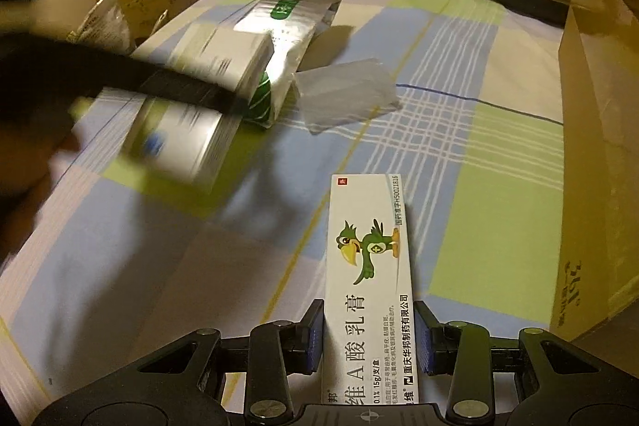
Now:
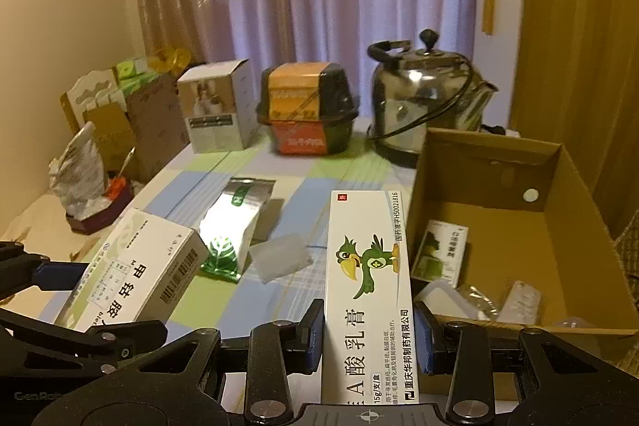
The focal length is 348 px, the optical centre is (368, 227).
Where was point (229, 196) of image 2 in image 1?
[268, 7]
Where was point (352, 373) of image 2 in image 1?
moved
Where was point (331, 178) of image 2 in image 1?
[423, 10]
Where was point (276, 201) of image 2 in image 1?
[341, 28]
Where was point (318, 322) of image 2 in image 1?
on the gripper
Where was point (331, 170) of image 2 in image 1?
[423, 2]
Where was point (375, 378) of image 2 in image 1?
moved
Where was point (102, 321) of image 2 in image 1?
out of view
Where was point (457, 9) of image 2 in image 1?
out of view
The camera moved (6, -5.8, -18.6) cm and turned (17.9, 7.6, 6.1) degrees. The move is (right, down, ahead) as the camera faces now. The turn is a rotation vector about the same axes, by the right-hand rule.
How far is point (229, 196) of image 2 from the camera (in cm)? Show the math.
Match in image 1: (268, 7)
Lens distortion: too large to triangulate
Estimated depth ~ 48.7 cm
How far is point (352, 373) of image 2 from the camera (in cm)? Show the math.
Match in image 1: it moved, so can't triangulate
Estimated depth ~ 11.7 cm
